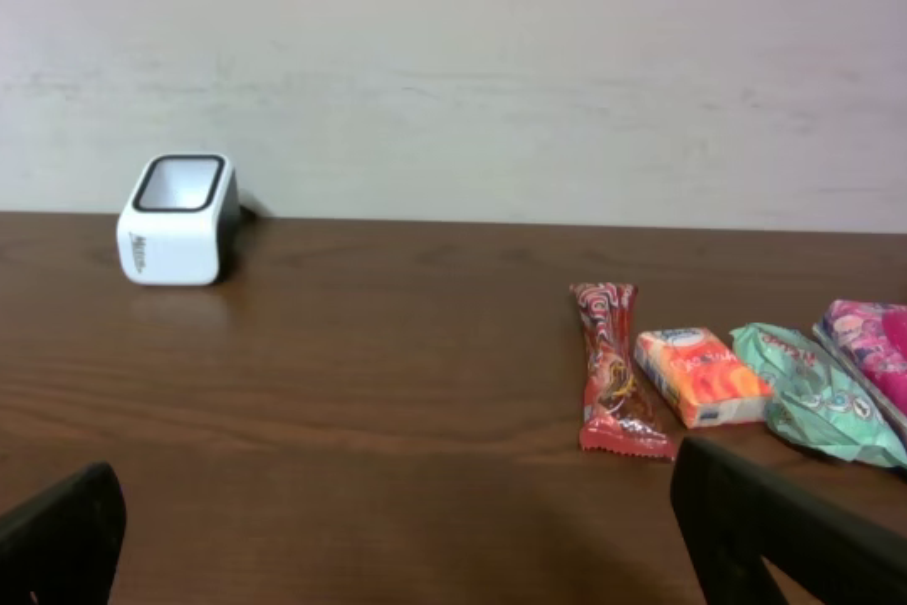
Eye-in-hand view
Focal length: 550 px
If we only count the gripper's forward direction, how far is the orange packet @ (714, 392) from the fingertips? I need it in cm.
20.6 cm

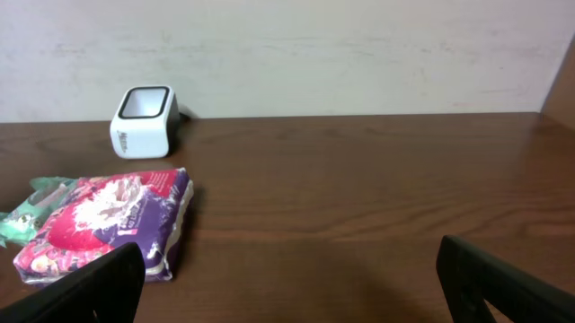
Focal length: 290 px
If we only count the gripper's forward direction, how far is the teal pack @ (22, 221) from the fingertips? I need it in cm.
16.2 cm

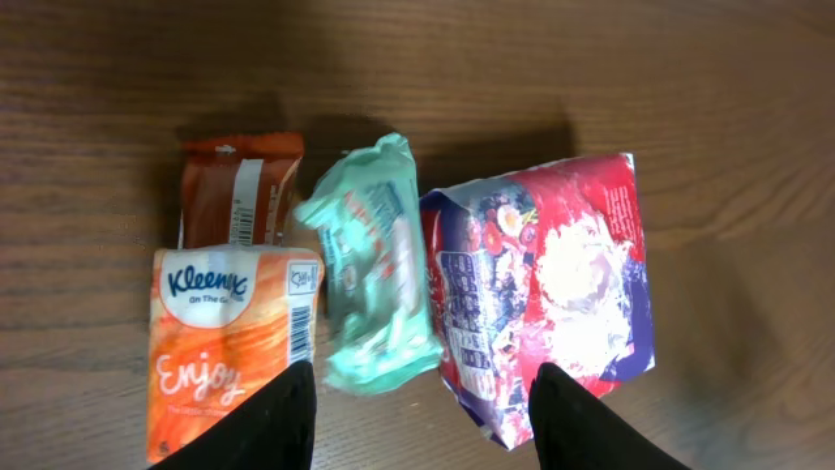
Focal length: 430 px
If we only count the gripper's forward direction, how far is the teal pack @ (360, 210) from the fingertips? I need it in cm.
9.7 cm

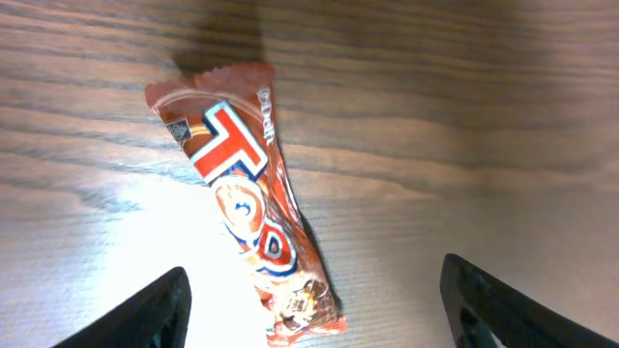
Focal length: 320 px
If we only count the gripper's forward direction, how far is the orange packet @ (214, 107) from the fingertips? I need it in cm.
4.5 cm

